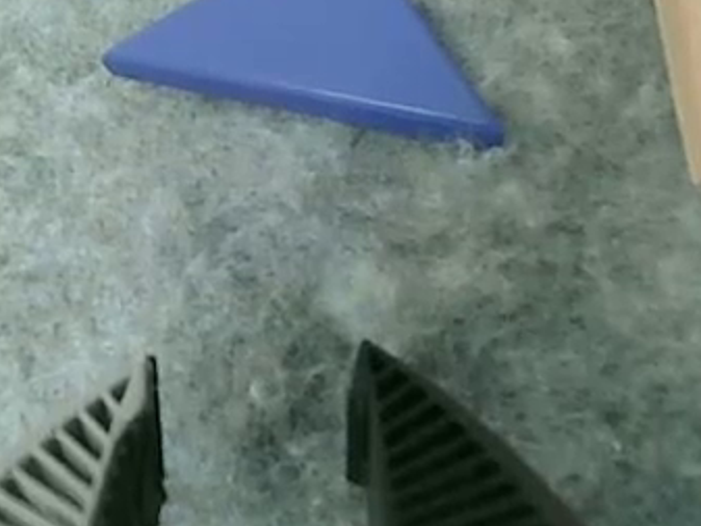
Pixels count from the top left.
(1) Is the blue triangle at <306, 42> less than 25 cm from the camera? (yes/no)
Solution: Yes
(2) Now find how far the blue triangle at <306, 42> is from point <568, 73>.
Solution: 4.4 cm
(3) What's the camera depth reading for point <154, 219>?
Solution: 16.1 cm
(4) So how far away from us is point <302, 30> in this picture?
Solution: 16.1 cm
(5) Not the pixel distance, the real one: how far is point <154, 219> from point <302, 30>?
Solution: 4.1 cm
(6) Depth reading at point <206, 98>?
Solution: 16.7 cm
(7) Depth reading at point <568, 73>?
Solution: 16.4 cm
(8) Point <352, 287> and point <400, 77>: distance?
Solution: 3.6 cm
